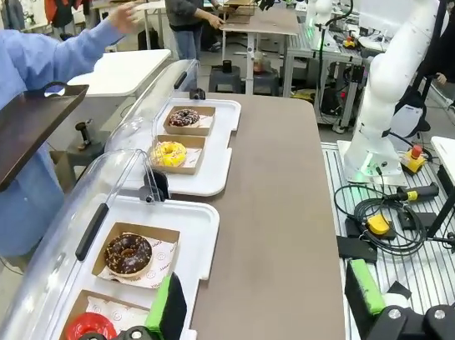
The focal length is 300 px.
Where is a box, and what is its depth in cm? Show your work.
Pixel: (207, 112)
Edges: (165, 119), (213, 121)
Span in the image = √((213 − 165)² + (121 − 119)²) = 48 px
Physical span ≈ 14.7 cm
Distance from the camera = focal length × physical span ÷ span in the image = 300 × 14.7 ÷ 48 = 91.9 cm
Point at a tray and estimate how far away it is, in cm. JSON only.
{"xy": [196, 221], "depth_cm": 62.6}
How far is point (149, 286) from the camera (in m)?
0.511
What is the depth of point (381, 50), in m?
1.938
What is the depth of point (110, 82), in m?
1.224
